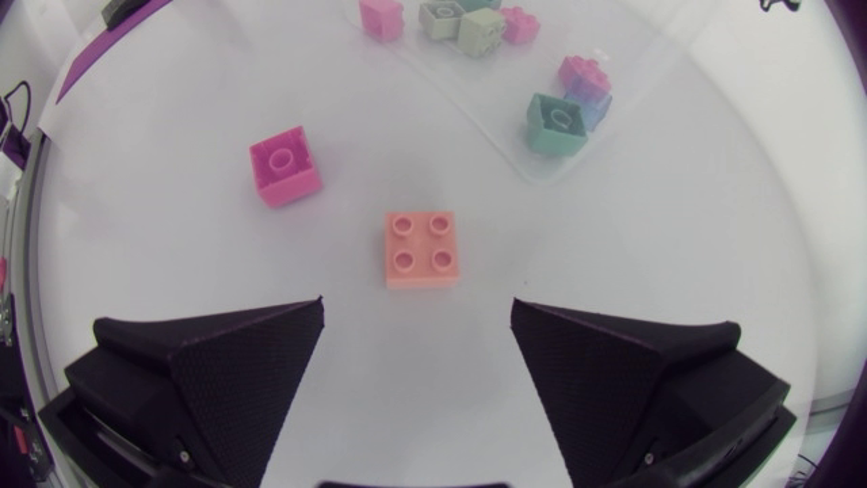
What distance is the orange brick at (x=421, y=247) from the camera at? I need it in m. Approx. 0.131 m
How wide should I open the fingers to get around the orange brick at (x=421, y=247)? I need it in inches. Approx. 1.2 in
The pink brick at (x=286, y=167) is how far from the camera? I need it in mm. Approx. 140 mm
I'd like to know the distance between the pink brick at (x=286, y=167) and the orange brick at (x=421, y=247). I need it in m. Approx. 0.077 m
